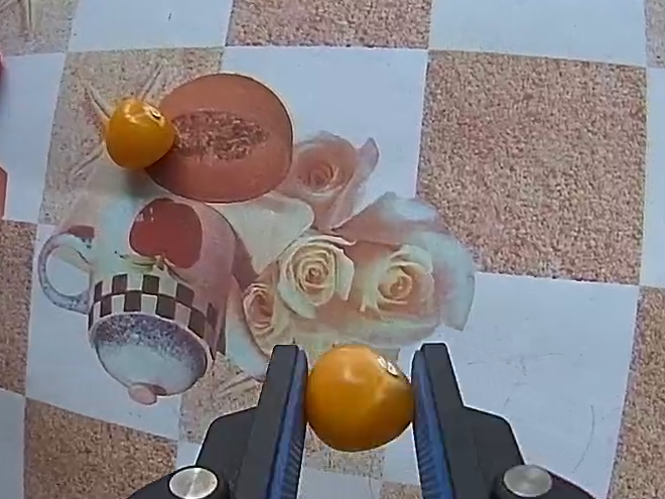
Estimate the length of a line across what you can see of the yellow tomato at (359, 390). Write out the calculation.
True span ≈ 2.0 cm
Opposite edges: (359, 345), (359, 452)
Span in the image = 452 - 345 = 107 px
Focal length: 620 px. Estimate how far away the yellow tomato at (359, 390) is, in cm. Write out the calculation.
Depth = focal length × true span / span in the image = 620 × 2.0 / 107 = 11.6 cm
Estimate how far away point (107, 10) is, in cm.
20.6
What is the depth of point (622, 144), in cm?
16.5
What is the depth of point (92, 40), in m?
0.206
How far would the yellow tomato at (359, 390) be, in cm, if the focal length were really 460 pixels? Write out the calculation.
Depth = focal length × true span / span in the image = 460 × 2.0 / 107 = 8.6 cm
